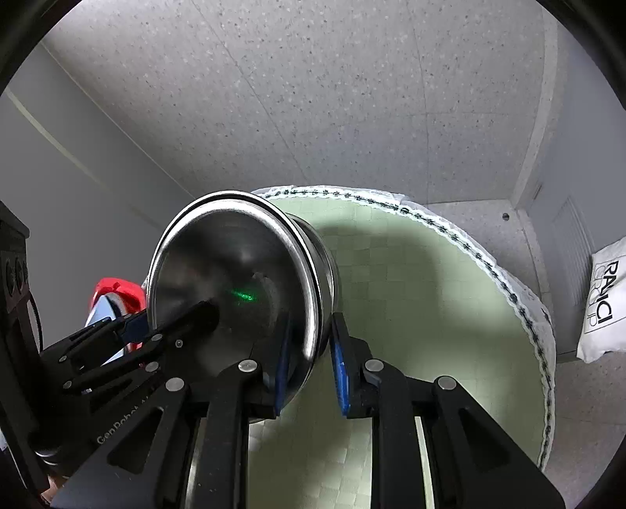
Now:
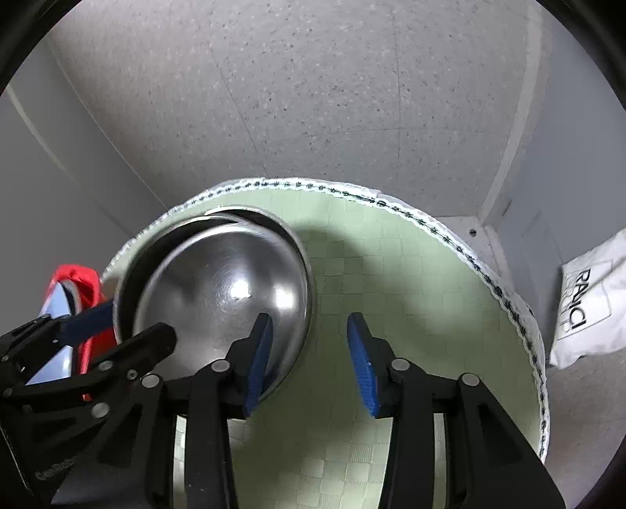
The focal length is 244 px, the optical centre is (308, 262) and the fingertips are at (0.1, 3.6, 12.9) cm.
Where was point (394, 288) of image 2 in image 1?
[416, 294]
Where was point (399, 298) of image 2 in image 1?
[420, 304]
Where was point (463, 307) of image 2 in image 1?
[479, 314]
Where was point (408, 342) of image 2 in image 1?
[426, 344]
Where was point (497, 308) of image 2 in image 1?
[512, 315]
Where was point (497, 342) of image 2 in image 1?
[509, 347]
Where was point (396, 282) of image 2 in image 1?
[418, 288]
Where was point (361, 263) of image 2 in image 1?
[385, 269]
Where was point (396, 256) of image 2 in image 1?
[418, 262]
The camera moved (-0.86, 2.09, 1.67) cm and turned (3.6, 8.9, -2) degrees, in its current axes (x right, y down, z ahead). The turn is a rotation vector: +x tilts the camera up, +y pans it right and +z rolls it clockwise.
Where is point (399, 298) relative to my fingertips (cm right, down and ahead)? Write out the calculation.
Match in image 1: (420, 304)
Lens distortion: too large to triangulate
Depth: about 17.2 cm
Right of the camera: about 6.8 cm
Down from the camera: about 2.7 cm
Offset = (right, down, depth) - fingertips = (6.8, 2.7, 17.2) - (0.1, 3.6, 12.9) = (6.7, -0.9, 4.3) cm
Between the fingers? no
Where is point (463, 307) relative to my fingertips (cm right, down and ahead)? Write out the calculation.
Match in image 1: (479, 314)
Lens distortion: too large to triangulate
Depth: about 15.5 cm
Right of the camera: about 11.7 cm
Down from the camera: about 3.4 cm
Offset = (right, down, depth) - fingertips = (11.7, 3.4, 15.5) - (0.1, 3.6, 12.9) = (11.6, -0.2, 2.6) cm
Between the fingers? no
